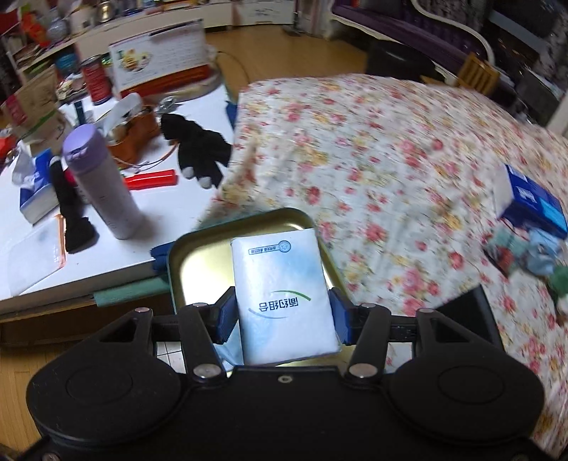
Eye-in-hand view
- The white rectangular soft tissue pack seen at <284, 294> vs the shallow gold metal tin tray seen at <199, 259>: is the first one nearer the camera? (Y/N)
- Y
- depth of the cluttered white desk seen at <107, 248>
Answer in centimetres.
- The cluttered white desk seen at <107, 248> sits about 34.6 cm away.
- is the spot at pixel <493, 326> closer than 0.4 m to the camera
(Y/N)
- Y
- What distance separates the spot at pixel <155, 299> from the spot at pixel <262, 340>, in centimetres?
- Straight line: 38.8 cm.
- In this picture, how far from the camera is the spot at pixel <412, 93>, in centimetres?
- Close to 51.4 cm.
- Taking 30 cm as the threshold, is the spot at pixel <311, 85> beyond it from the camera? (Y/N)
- Y
